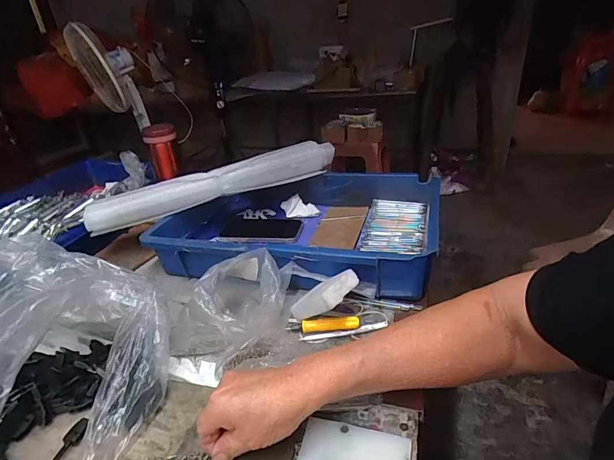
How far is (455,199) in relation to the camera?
79.53 inches

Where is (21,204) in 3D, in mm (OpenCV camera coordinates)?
(-543, -49, 712)

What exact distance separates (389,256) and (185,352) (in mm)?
267

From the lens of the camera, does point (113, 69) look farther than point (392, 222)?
Yes

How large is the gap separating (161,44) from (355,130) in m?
0.892

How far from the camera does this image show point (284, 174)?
2.201 feet

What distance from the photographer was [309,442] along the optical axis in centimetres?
33.6

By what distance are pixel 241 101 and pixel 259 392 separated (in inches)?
69.76

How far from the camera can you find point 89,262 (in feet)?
1.417

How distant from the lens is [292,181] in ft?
2.217

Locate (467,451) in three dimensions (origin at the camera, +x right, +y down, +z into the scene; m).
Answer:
(0.395, 0.546, 0.924)

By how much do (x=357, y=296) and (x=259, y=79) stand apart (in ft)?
6.047

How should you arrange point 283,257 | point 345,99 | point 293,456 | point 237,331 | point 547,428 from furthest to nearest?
1. point 345,99
2. point 547,428
3. point 283,257
4. point 237,331
5. point 293,456

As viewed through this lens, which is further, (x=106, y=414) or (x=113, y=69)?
(x=113, y=69)

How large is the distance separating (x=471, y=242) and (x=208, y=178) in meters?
1.367

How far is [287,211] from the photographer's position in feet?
2.387

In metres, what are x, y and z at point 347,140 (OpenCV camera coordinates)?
(0.177, -0.396, 1.651)

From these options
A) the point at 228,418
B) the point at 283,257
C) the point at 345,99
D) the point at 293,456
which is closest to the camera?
the point at 228,418

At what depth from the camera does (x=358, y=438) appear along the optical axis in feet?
1.085

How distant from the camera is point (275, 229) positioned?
0.706 metres

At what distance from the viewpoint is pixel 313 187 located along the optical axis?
0.706m

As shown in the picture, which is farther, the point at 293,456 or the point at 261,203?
the point at 261,203

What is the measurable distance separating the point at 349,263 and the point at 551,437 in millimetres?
829
